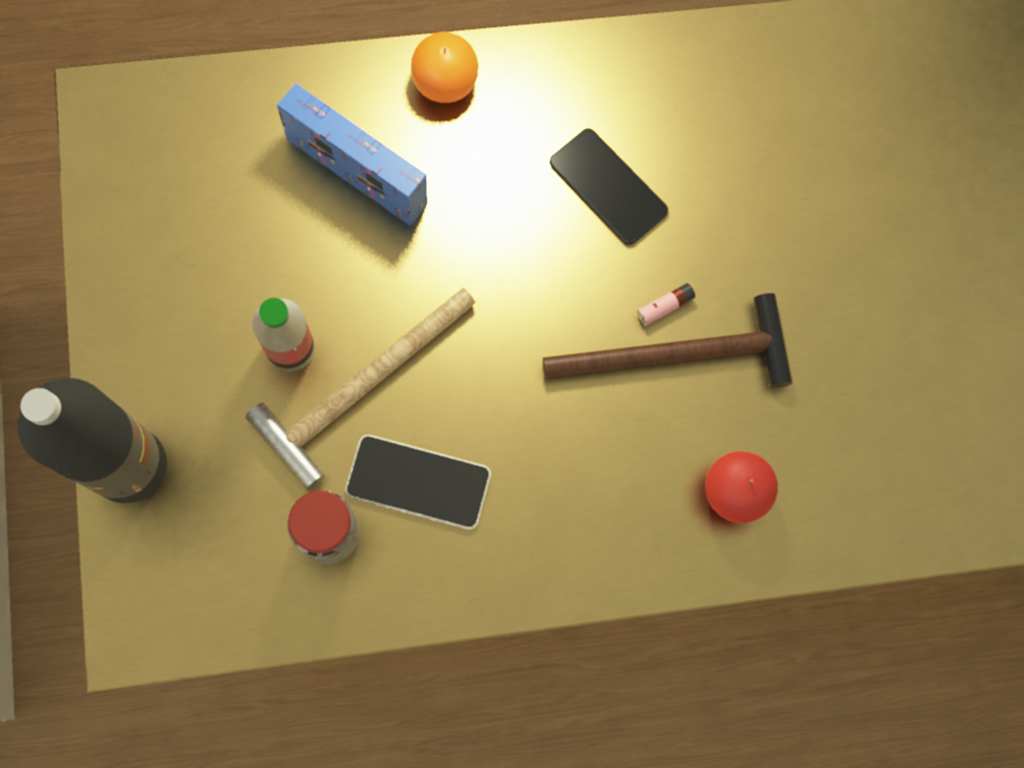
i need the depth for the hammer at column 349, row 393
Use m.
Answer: Roughly 1.37 meters
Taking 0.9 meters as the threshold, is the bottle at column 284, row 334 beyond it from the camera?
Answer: Yes
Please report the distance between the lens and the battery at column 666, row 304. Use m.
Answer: Roughly 1.42 meters
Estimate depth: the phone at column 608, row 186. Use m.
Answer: Roughly 1.47 meters
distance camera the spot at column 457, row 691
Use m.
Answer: Roughly 1.93 meters
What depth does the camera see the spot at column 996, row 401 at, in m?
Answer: Roughly 1.44 meters
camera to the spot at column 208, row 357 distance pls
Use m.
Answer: Roughly 1.40 meters
